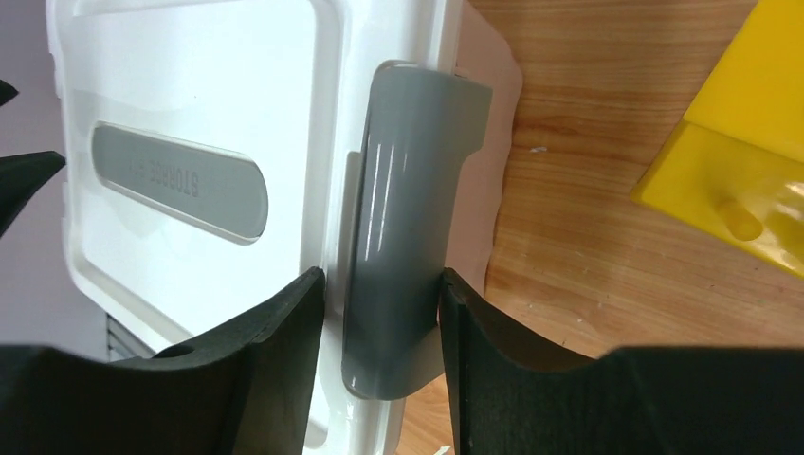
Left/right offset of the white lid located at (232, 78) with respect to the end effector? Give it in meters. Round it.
left by 0.06 m
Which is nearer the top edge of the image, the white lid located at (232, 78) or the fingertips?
the white lid located at (232, 78)
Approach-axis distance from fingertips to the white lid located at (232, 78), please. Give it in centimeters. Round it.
approximately 6 cm
